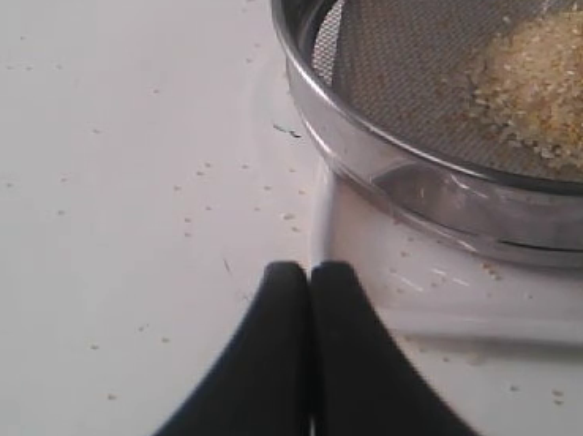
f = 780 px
In this picture, how far from the camera is the sieve at (504, 218) in centimeters? A rough figure will do.
Answer: Around 24 cm.
Hey, is the hand aimed at the sieve at (504, 218) to within about 5 cm? Yes or no?
Answer: No.
How far do the fingertips need to slide left or right to match up with the white tray at (534, 305) in centimeters? A rough figure will do.
Answer: 8 cm to the right.
